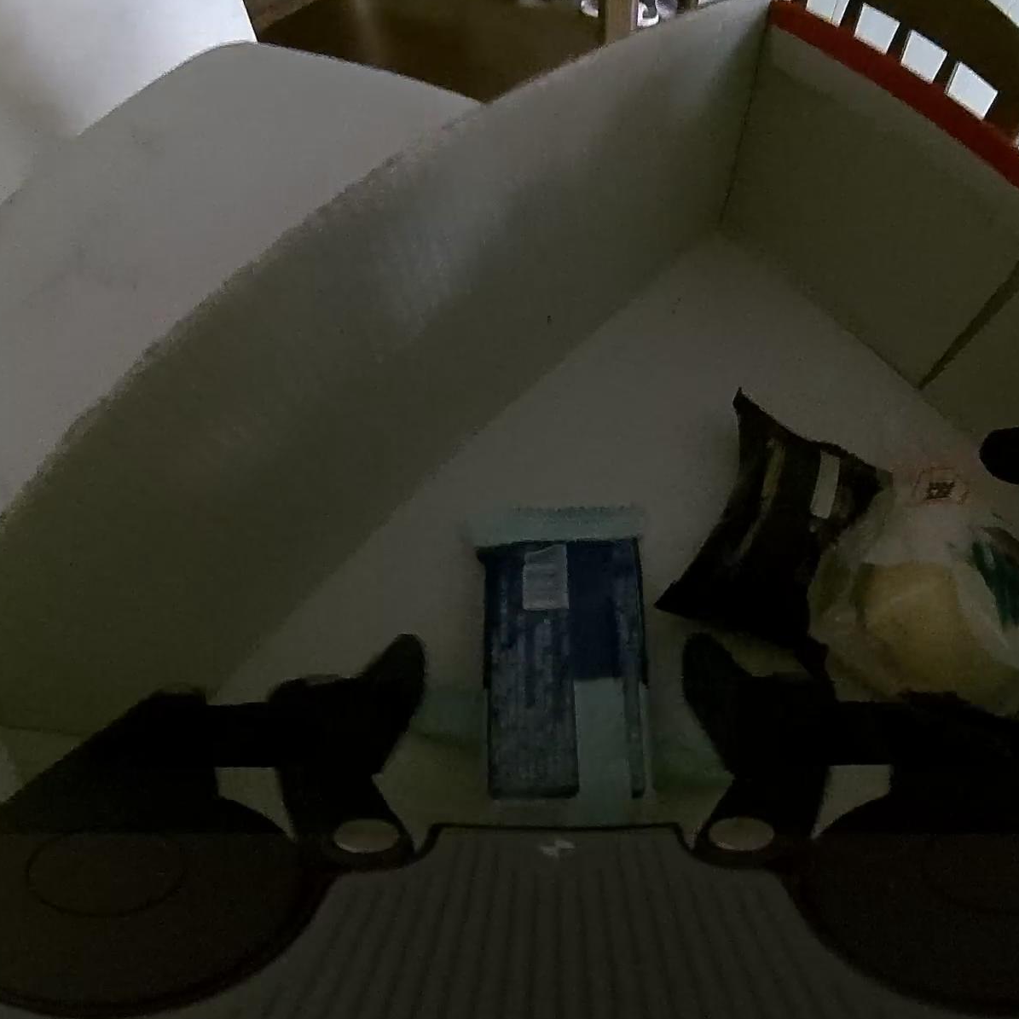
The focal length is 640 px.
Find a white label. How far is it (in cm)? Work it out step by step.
Position in the image: (544, 567)
Edge pixels: (545, 548), (545, 610)
Apparent size = 610 - 548 = 62 px
True size ≈ 1.7 cm
Depth = focal length * true size / apparent size = 640 * 1.7 / 62 = 17.5 cm
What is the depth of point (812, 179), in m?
0.178
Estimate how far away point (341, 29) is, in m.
1.504
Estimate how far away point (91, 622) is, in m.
0.106
